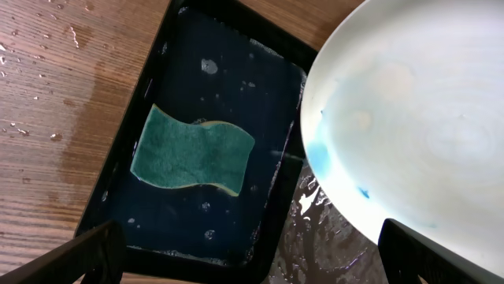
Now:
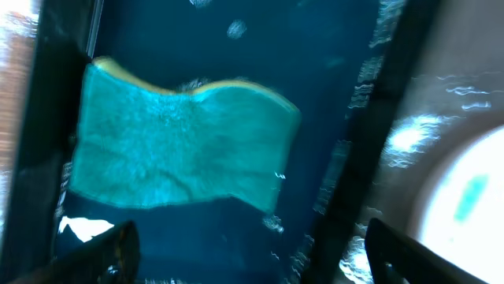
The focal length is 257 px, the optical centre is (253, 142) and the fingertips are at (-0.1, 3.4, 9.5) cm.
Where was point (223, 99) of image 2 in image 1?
[219, 129]
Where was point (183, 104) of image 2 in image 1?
[199, 130]
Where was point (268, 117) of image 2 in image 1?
[239, 141]
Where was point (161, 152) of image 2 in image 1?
[183, 156]
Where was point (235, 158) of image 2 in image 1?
[221, 163]
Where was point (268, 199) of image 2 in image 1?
[239, 188]
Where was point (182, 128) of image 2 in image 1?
[197, 142]
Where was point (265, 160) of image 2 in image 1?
[237, 165]
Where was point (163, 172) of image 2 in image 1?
[182, 167]
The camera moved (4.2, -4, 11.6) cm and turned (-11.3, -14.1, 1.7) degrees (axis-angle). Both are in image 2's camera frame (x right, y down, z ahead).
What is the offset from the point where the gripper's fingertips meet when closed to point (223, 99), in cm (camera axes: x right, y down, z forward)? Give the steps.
In image 1: (219, 129)
Lens distortion: small
Without the rotation = (219, 129) rotated by (11.3, 14.1, -1.7) degrees = (282, 77)
Disparity in x = 282 − 223 = 59 px
Pixels from centre = 282 − 253 = 29 px
Depth = (focal length × move right − pixels from centre × move ahead) ÷ disparity = (257 × 4.2 − 29 × 11.6) ÷ 59 = (1079.4 − 336.4) ÷ 59 = 743 ÷ 59 = 12.6 cm
Right of the camera = (x − centre x) × depth ÷ focal length = (223 − 253) × 12.6 ÷ 257 = -1.5 cm
Down from the camera = (y − centre y) × depth ÷ focal length = (99 − 142) × 12.6 ÷ 257 = -2.1 cm
From the fingertips = (right, down, depth) − fingertips = (-1.5, -2.1, 12.6) − (-0.1, 3.4, 9.5) = (-1.4, -5.5, 3.1) cm
Between the fingers? no
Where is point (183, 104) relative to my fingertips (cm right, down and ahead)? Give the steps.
In image 1: (199, 130)
Lens distortion: small
Without the rotation = (199, 130) rotated by (11.3, 14.1, -1.7) degrees = (262, 79)
Disparity in x = 262 − 183 = 79 px
Pixels from centre = 262 − 253 = 9 px
Depth = (focal length × move right − pixels from centre × move ahead) ÷ disparity = (257 × 4.2 − 9 × 11.6) ÷ 79 = (1079.4 − 104.4) ÷ 79 = 975 ÷ 79 = 12.3 cm
Right of the camera = (x − centre x) × depth ÷ focal length = (183 − 253) × 12.3 ÷ 257 = -3.4 cm
Down from the camera = (y − centre y) × depth ÷ focal length = (104 − 142) × 12.3 ÷ 257 = -1.8 cm
From the fingertips = (right, down, depth) − fingertips = (-3.4, -1.8, 12.3) − (-0.1, 3.4, 9.5) = (-3.3, -5.2, 2.8) cm
Between the fingers? no
